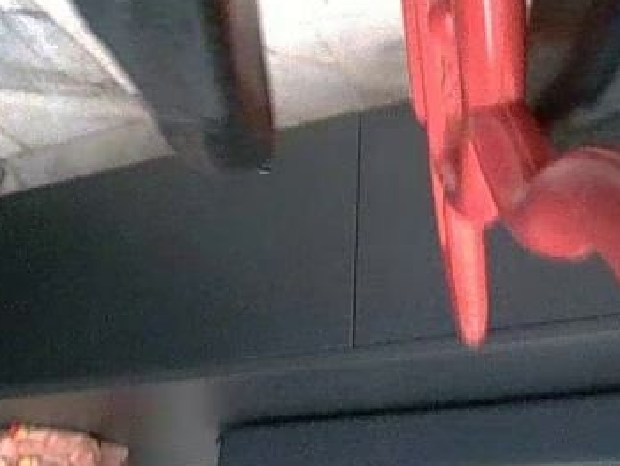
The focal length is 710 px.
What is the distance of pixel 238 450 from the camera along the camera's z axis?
934mm

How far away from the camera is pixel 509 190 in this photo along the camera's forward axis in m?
0.07

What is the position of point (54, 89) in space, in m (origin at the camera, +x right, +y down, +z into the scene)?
(-0.435, -0.246, 1.243)

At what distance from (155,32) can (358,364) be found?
688 millimetres

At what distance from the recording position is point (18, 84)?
1241 mm

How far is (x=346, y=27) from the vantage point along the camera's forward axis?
102.4cm

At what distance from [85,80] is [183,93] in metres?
1.22

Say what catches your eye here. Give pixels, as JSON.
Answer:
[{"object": "red hanger", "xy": [468, 57]}]

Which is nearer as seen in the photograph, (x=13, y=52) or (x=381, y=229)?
(x=381, y=229)

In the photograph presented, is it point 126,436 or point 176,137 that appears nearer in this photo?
point 176,137

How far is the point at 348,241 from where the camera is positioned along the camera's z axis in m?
0.82

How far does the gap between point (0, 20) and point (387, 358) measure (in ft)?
2.68

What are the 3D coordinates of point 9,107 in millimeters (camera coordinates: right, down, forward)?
(-530, -224, 1294)

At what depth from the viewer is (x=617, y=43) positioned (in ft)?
0.23

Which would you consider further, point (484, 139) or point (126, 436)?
point (126, 436)

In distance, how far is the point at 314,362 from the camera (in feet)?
2.48

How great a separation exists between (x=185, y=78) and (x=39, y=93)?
1.28 metres

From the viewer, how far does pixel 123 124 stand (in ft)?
4.30
